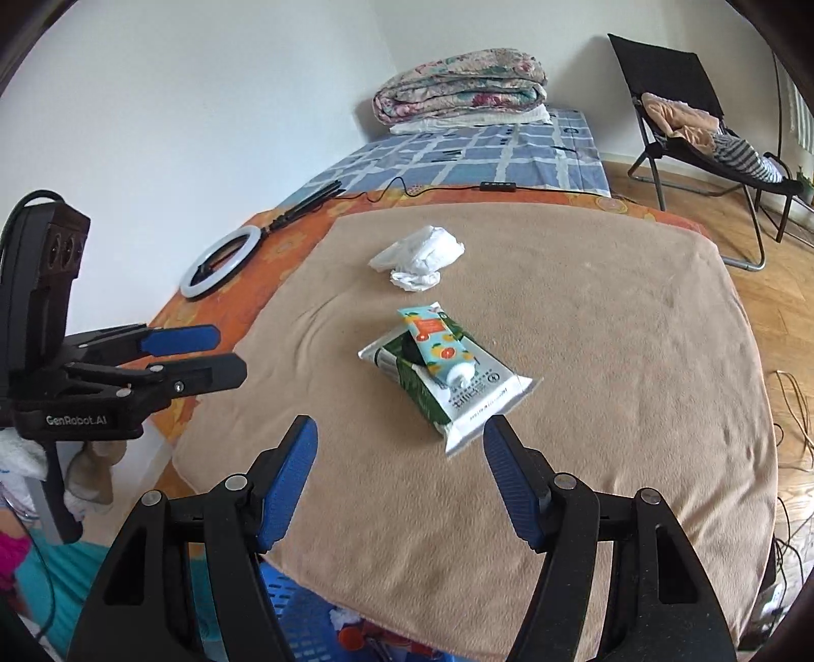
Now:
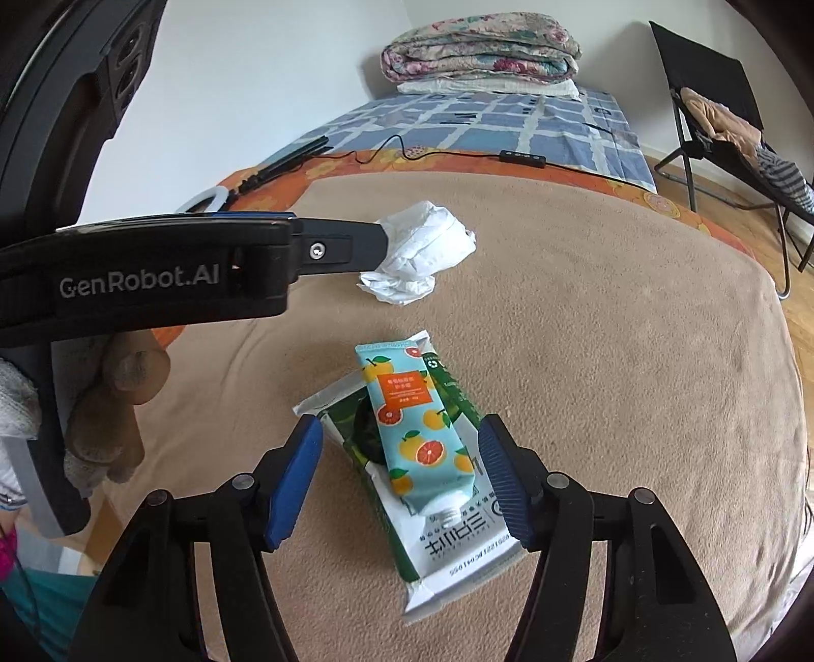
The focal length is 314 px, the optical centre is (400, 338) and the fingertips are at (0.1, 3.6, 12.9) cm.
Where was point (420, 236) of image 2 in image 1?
[429, 245]
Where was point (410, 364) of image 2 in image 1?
[431, 315]
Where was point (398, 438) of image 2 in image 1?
[429, 346]
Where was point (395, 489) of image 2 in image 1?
[430, 372]
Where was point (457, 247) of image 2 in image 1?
[452, 251]
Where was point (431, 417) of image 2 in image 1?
[446, 337]
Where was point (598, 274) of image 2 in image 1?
[551, 259]
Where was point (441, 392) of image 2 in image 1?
[451, 327]
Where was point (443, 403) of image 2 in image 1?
[452, 331]
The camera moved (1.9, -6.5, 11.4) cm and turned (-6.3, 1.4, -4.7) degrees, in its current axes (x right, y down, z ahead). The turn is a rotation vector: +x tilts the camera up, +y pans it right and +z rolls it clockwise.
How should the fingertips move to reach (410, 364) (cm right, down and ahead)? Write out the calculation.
In image 1: (431, 315)
Lens distortion: small
Corrected for the turn = (431, 315) rotated by (6.3, -1.4, 4.7) degrees = (427, 282)
Disparity in y = 282 - 364 = -82 px
Pixels from centre = 282 - 338 = -56 px
Depth = (focal length * move down - pixels from centre * move ahead) / disparity = (314 * (-6.5) - (-56) * 11.4) / (-82) = (-2041 - (-638.4)) / (-82) = -1402.6 / (-82) = 17.1 cm
Right of the camera = (x - centre x) * depth / focal length = (410 - 400) * 17.1 / 314 = 0.5 cm
Down from the camera = (y - centre y) * depth / focal length = (364 - 338) * 17.1 / 314 = 1.4 cm
Offset = (right, down, depth) - fingertips = (0.5, 1.4, 17.1) - (0.1, 3.6, 12.9) = (0.4, -2.2, 4.2) cm
Would closing now pinch that exact spot? no
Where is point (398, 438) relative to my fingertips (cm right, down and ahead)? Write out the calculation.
In image 1: (429, 346)
Lens distortion: small
Corrected for the turn = (429, 346) rotated by (6.3, -1.4, 4.7) degrees = (422, 314)
Disparity in y = 314 - 438 = -124 px
Pixels from centre = 314 - 338 = -24 px
Depth = (focal length * move down - pixels from centre * move ahead) / disparity = (314 * (-6.5) - (-24) * 11.4) / (-124) = (-2041 - (-273.6)) / (-124) = -1767.4 / (-124) = 14.3 cm
Right of the camera = (x - centre x) * depth / focal length = (398 - 400) * 14.3 / 314 = -0.1 cm
Down from the camera = (y - centre y) * depth / focal length = (438 - 338) * 14.3 / 314 = 4.6 cm
Offset = (right, down, depth) - fingertips = (-0.1, 4.6, 14.3) - (0.1, 3.6, 12.9) = (-0.2, 1.0, 1.4) cm
Would closing now pinch that exact spot? maybe
